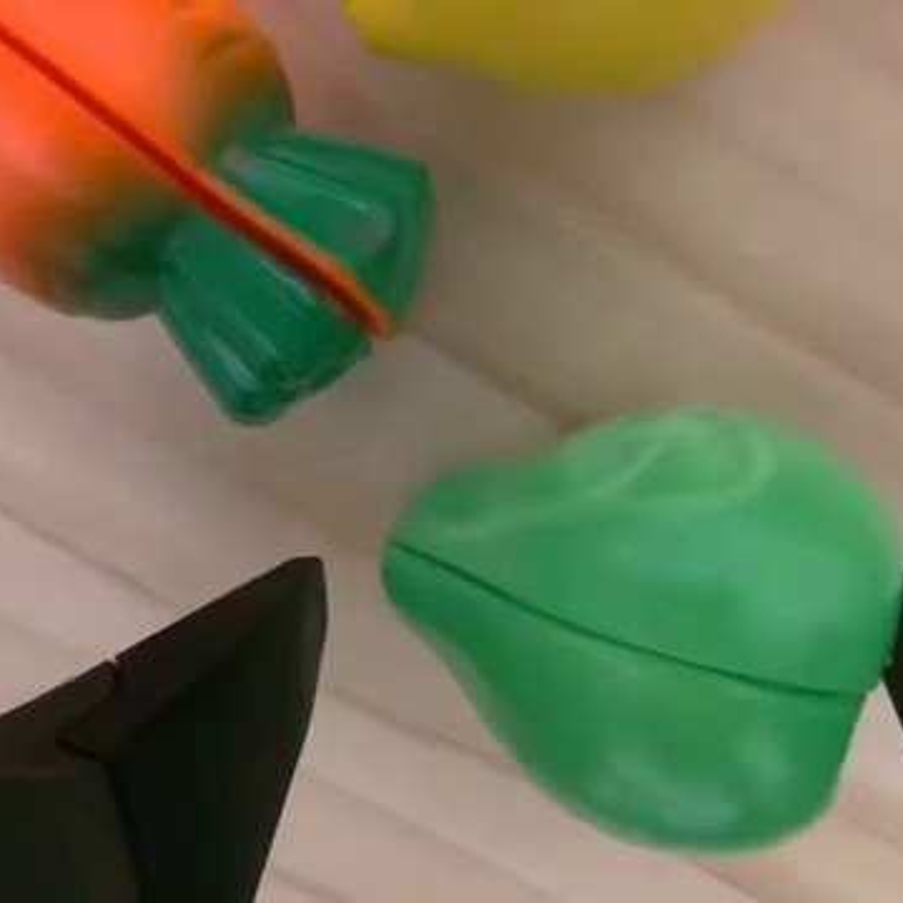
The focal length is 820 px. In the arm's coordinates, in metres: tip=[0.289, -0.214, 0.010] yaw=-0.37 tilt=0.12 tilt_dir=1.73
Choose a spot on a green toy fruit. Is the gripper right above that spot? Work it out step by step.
Green toy fruit: pixel (643, 578)
Spot straight below the gripper: (589, 598)
Offset right in the picture ≈ 0.003 m
Offset up in the picture ≈ 0.016 m
Picture right, in the arm's axes = (cos(yaw), sin(yaw)) = (cos(-0.37), sin(-0.37)) = (0.932, -0.362)
Picture up, in the arm's axes = (-sin(yaw), cos(yaw)) = (0.362, 0.932)
Move = offset right · picture right + offset up · picture up = 0.003 · (0.932, -0.362) + 0.016 · (0.362, 0.932) = (0.009, 0.014) m
Target = tip + move = (0.289, -0.214) + (0.009, 0.014) = (0.298, -0.200) m
Distance to move = √(0.009² + 0.014²) = 0.017 m
Lined up (within 0.02 m)? 0.017 < 0.02, so yes
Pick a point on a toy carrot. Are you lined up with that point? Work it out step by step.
Toy carrot: pixel (68, 129)
Spot straight below the gripper: (589, 598)
Offset right in the picture ≈ -0.050 m
Offset up in the picture ≈ 0.056 m
Picture right, in the arm's axes = (cos(yaw), sin(yaw)) = (cos(-0.37), sin(-0.37)) = (0.932, -0.362)
Picture up, in the arm's axes = (-sin(yaw), cos(yaw)) = (0.362, 0.932)
Move = offset right · picture right + offset up · picture up = -0.050 · (0.932, -0.362) + 0.056 · (0.362, 0.932) = (-0.026, 0.070) m
Target = tip + move = (0.289, -0.214) + (-0.026, 0.070) = (0.263, -0.144) m
Distance to move = √((-0.026)² + 0.070²) = 0.075 m
Lined up (within 0.02 m)? 0.075 ≥ 0.02, so no
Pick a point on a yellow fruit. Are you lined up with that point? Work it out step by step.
Yellow fruit: pixel (543, 41)
Spot straight below the gripper: (589, 598)
Offset right in the picture ≈ -0.007 m
Offset up in the picture ≈ 0.064 m
Picture right, in the arm's axes = (cos(yaw), sin(yaw)) = (cos(-0.37), sin(-0.37)) = (0.932, -0.362)
Picture up, in the arm's axes = (-sin(yaw), cos(yaw)) = (0.362, 0.932)
Move = offset right · picture right + offset up · picture up = -0.007 · (0.932, -0.362) + 0.064 · (0.362, 0.932) = (0.017, 0.062) m
Target = tip + move = (0.289, -0.214) + (0.017, 0.062) = (0.306, -0.152) m
Distance to move = √(0.017² + 0.062²) = 0.064 m
Lined up (within 0.02 m)? 0.064 ≥ 0.02, so no
